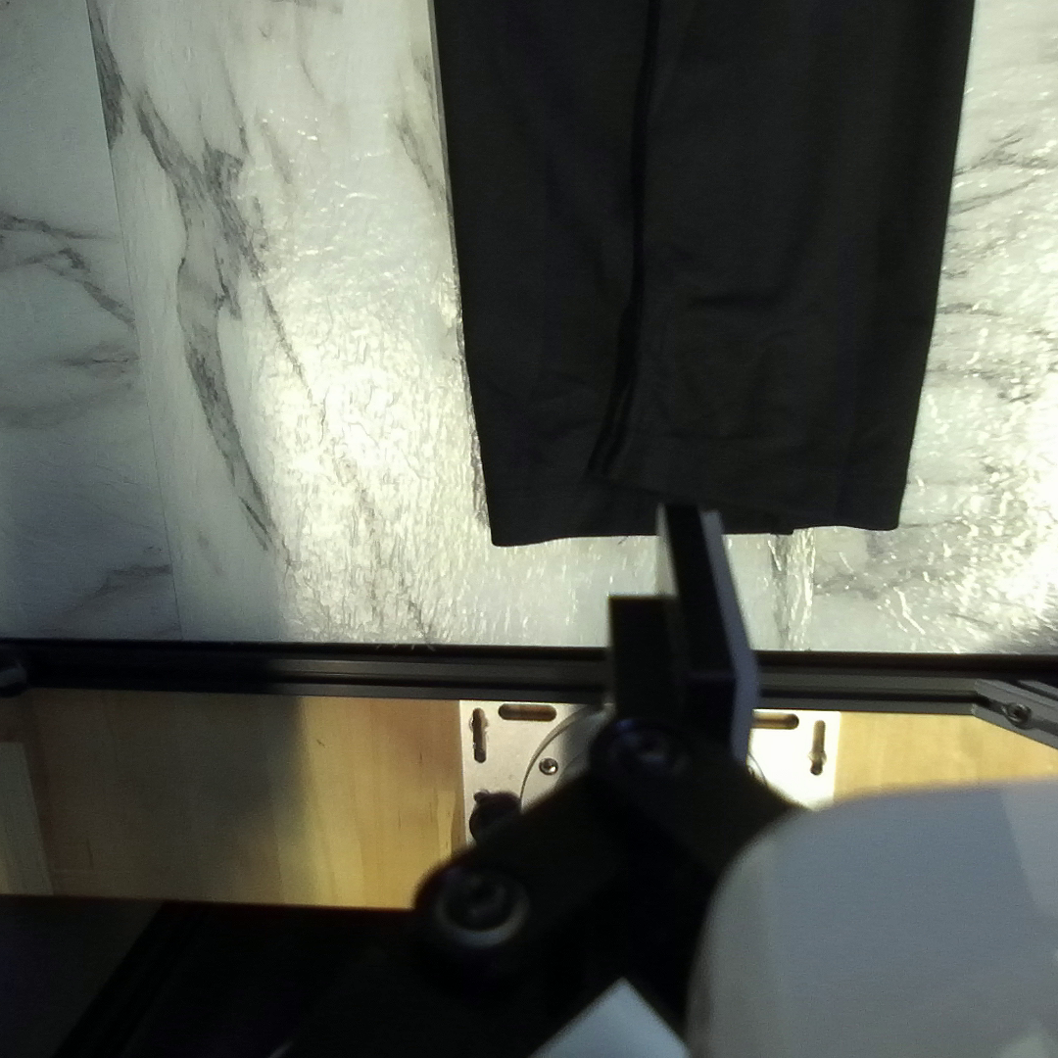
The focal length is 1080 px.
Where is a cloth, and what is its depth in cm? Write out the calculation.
Pixel: (705, 141)
Opposite edges: (458, 272), (937, 272)
Apparent span = 937 − 458 = 479 px
Physical span ≈ 19.9 cm
Depth = focal length × physical span ÷ apparent span = 1080 × 19.9 ÷ 479 = 44.9 cm
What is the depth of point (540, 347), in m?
0.465
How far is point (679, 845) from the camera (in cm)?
9.8
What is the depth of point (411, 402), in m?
0.486
